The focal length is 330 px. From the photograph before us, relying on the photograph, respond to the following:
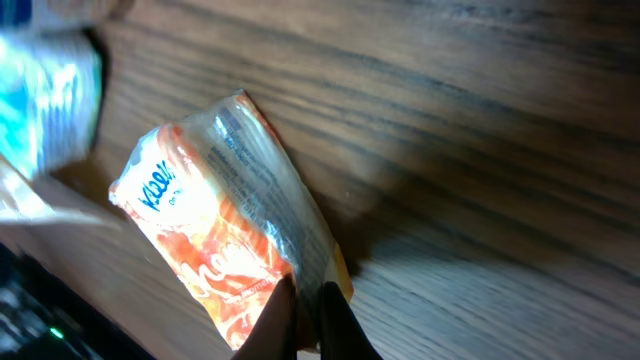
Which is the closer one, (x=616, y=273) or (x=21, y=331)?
(x=616, y=273)

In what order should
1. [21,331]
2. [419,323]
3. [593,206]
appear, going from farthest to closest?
1. [21,331]
2. [419,323]
3. [593,206]

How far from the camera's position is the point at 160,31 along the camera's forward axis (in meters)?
0.10

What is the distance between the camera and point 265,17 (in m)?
0.08

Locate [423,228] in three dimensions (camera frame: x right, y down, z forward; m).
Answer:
(0.027, 0.013, 0.083)

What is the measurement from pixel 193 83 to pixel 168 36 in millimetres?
15

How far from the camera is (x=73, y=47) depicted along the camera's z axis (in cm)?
11.2

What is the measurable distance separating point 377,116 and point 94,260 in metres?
0.30

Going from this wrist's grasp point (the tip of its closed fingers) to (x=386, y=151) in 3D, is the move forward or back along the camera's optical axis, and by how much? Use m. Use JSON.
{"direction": "back", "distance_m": 0.017}

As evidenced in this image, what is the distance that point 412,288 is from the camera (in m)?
0.10

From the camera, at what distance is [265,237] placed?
8.5 centimetres

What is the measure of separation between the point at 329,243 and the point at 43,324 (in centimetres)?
43.7

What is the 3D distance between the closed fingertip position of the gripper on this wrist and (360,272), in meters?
0.02

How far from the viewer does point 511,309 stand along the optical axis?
82mm

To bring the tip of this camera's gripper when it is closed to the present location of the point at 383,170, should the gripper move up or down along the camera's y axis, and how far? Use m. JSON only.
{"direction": "up", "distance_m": 0.037}

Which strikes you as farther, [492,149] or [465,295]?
[465,295]

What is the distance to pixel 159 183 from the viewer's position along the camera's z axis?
0.09m

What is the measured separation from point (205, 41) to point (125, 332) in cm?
38.4

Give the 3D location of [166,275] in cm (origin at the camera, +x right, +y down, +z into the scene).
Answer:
(-9.3, 6.0, 20.0)

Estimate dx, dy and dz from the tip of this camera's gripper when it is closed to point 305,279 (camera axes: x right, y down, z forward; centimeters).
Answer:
(-0.3, -0.8, -0.9)

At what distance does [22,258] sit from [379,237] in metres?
0.56

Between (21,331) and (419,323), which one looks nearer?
(419,323)

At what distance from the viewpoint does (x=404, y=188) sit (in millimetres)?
81

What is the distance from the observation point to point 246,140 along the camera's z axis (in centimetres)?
9.0

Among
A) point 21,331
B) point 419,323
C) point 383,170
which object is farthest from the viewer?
point 21,331

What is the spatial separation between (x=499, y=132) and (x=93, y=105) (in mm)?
148

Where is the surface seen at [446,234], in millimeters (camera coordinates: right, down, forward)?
(32, 14, 81)
